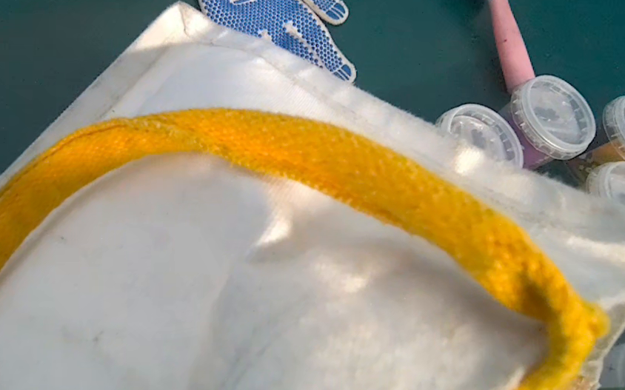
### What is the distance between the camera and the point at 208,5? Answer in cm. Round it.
40 cm

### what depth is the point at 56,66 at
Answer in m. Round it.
0.34 m

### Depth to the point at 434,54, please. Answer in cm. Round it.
51 cm

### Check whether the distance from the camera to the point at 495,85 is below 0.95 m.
yes

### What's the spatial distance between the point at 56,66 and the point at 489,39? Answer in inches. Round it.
17 in

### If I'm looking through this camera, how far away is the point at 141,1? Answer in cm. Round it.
39 cm

